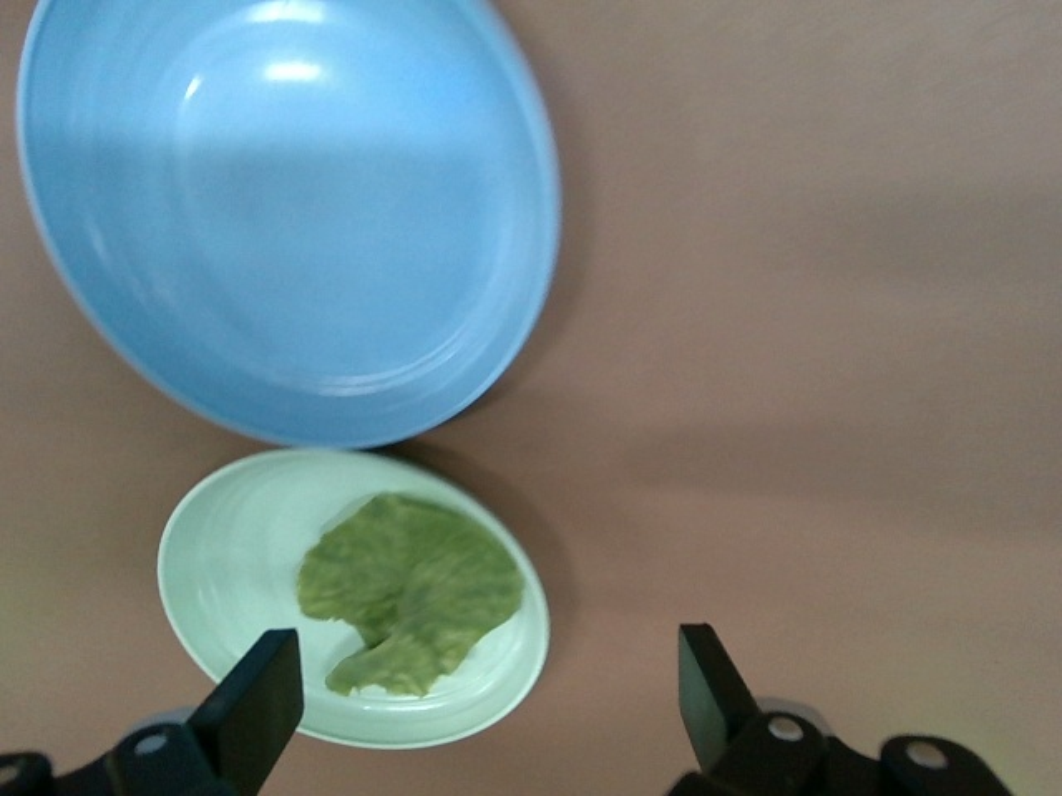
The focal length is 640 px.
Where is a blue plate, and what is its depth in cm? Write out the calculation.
Location: (296, 198)
Edges: (38, 223), (558, 223)
Apparent span = 558 - 38 = 520 px
Physical span ~ 20.1 cm
Distance from the camera = focal length * physical span / apparent span = 640 * 20.1 / 520 = 24.7 cm
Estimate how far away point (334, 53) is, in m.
0.233
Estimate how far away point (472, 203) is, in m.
0.247
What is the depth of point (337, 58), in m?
0.234
